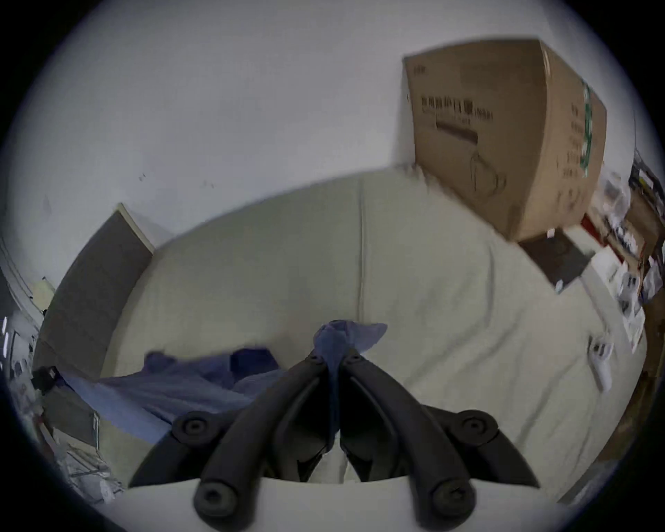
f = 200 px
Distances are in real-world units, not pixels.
> How far is the spot at pixel (449, 224) away from the spot at pixel (304, 94)? Tell me briefly.
Close to 67 centimeters.
> Which one is less deep in the scene, the spot at pixel (225, 170) or the spot at pixel (243, 358)? Tell me briefly.
Should be the spot at pixel (243, 358).
> the spot at pixel (247, 197) or the spot at pixel (320, 318) nearer to camera
Answer in a sentence.
It's the spot at pixel (320, 318).
> Say the depth of the spot at pixel (304, 94). Tell me briefly.
54 centimeters or so.
> What distance is the spot at pixel (221, 153) from the camera at? Answer in a sentence.
The spot at pixel (221, 153) sits about 64 centimeters away.
> What depth does the camera see the spot at pixel (449, 224) at? Tell me briefly.
Looks like 43 centimeters.
> How far is the spot at pixel (243, 358) away from the spot at pixel (247, 197)? Tell me briefly.
~72 centimeters
